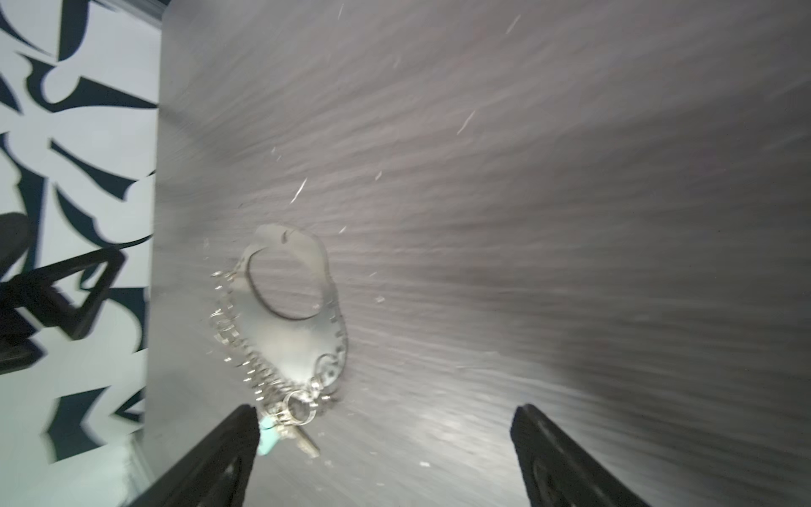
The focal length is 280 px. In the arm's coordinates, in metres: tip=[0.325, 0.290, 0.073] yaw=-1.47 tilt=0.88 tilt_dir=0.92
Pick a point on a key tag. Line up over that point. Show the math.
Key tag: at (291, 352)
Spot straight below the gripper: (458, 378)
Error right in the picture ≈ -0.137 m
Error up in the picture ≈ -0.007 m, ignoring height (the point only appears above the landing spot because of the viewpoint)
Picture right, in the arm's axes = (cos(yaw), sin(yaw)) = (cos(-1.47), sin(-1.47)) = (0.101, -0.995)
Picture up, in the arm's axes = (-sin(yaw), cos(yaw)) = (0.995, 0.101)
Move = error right × picture right + error up × picture up = -0.137 × (0.101, -0.995) + (-0.007) × (0.995, 0.101) = (-0.021, 0.136) m
New position = tip + move = (0.325, 0.290) + (-0.021, 0.136) = (0.304, 0.426) m
Length of the move = √((-0.021)² + 0.136²) = 0.138 m
Lined up before the move (within 0.02 m)? 0.138 ≥ 0.02, so no
